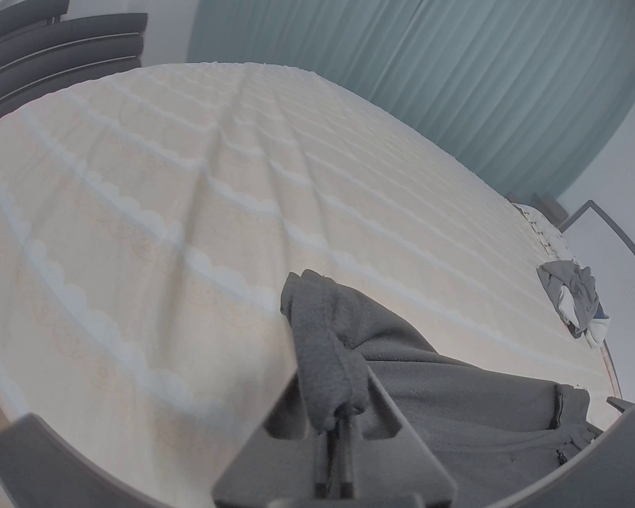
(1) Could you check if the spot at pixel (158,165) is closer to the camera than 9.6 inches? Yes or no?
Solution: yes
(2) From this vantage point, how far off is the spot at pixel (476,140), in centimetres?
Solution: 116.0 centimetres
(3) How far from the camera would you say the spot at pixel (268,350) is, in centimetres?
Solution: 12.6 centimetres
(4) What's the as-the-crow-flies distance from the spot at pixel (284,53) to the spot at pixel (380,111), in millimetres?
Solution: 969 millimetres
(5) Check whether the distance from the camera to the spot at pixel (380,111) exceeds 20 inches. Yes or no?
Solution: yes
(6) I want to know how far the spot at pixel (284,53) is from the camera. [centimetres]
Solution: 118.8 centimetres
